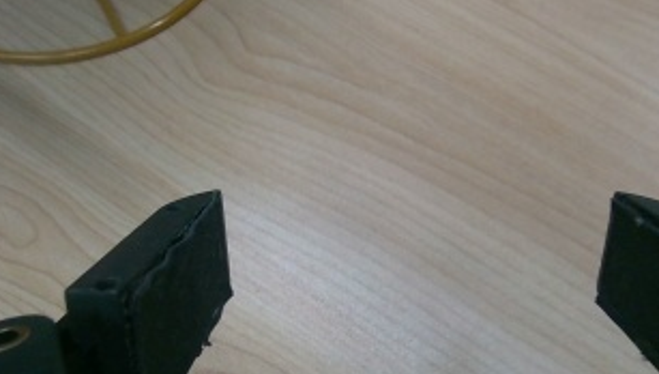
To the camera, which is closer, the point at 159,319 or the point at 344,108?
the point at 159,319

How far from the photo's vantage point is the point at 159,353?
71 mm

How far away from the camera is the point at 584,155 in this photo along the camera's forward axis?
193mm

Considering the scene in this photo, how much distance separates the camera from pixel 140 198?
7.49 inches

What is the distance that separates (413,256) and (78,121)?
152 millimetres

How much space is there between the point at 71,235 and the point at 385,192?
12.0 cm

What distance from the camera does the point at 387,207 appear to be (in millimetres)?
185

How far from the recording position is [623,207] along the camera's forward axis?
0.08 metres

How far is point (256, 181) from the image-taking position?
192mm

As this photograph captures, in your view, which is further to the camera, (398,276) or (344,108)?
(344,108)

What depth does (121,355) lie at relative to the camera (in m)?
0.07

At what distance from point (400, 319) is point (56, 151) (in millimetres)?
155

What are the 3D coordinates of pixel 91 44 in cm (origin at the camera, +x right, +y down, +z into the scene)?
(-11.1, -6.7, 22.9)

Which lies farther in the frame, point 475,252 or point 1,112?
point 1,112

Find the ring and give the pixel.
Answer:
[69,29]

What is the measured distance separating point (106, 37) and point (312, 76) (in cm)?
10.1

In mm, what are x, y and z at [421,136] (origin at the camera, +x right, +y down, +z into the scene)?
(40, -22, 200)

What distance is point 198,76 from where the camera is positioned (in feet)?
0.72
